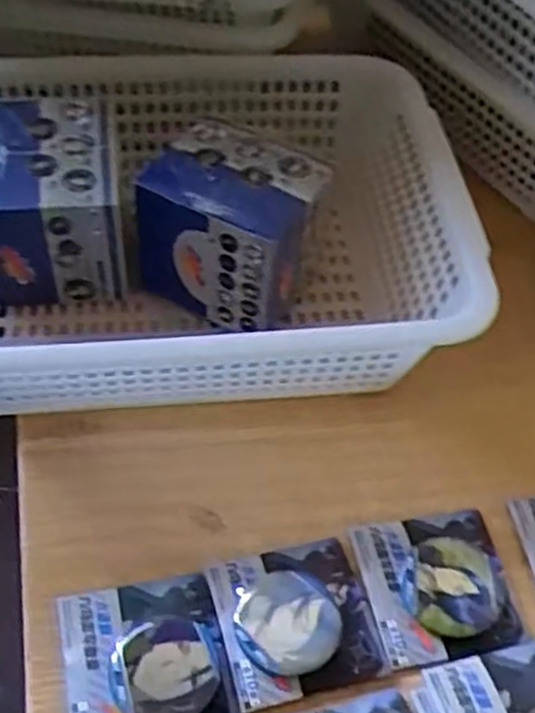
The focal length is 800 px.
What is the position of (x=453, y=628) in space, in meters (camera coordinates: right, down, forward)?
(0.101, 0.148, 0.429)

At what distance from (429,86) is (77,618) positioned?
50.5 cm

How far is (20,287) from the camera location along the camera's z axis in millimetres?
551

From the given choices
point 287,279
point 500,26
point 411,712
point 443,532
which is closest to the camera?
point 411,712

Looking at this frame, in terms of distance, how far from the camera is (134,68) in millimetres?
608

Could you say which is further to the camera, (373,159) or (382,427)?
(373,159)

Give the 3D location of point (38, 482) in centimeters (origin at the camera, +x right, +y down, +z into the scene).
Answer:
(-14.1, 7.8, 48.8)

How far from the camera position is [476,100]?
2.098 feet

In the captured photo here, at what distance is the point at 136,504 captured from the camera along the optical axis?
47.9cm

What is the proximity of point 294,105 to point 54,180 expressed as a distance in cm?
20.5

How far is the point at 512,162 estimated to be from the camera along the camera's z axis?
0.63 meters

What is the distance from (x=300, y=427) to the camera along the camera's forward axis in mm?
518

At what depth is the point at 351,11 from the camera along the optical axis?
71.1 centimetres

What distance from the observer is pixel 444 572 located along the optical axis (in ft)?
1.46

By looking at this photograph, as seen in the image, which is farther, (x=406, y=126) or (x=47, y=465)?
(x=406, y=126)

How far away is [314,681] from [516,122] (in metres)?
0.42

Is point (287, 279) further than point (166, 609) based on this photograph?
Yes

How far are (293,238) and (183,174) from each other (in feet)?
0.29

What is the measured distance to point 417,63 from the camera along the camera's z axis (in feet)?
2.35

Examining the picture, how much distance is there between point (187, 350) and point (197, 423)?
100 millimetres

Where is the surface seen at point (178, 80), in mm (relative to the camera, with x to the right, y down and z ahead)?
(-67, -205, 616)

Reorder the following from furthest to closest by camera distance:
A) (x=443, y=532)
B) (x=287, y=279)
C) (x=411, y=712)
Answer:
(x=287, y=279), (x=443, y=532), (x=411, y=712)

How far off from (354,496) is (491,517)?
0.09m
